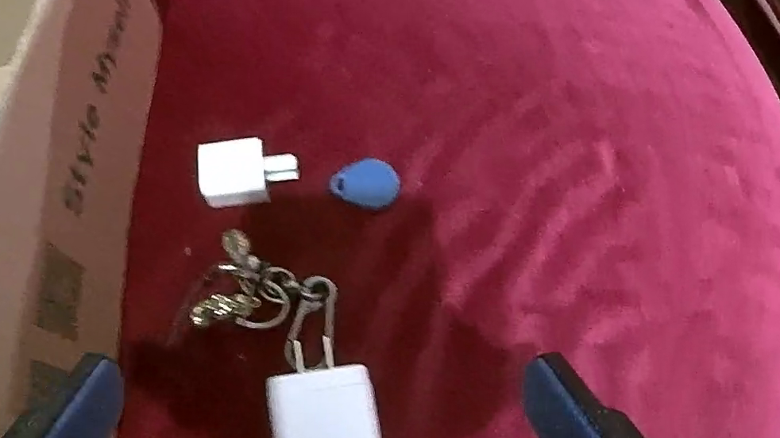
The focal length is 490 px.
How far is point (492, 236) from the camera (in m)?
0.24
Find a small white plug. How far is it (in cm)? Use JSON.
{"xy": [233, 171], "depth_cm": 22.5}
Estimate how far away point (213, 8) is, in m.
0.31
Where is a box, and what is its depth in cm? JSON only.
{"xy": [80, 141], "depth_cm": 18.8}
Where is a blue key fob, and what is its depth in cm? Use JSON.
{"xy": [366, 182], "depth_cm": 24.4}
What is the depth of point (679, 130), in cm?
25.8
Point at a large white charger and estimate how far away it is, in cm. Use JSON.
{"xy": [326, 428], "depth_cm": 18.2}
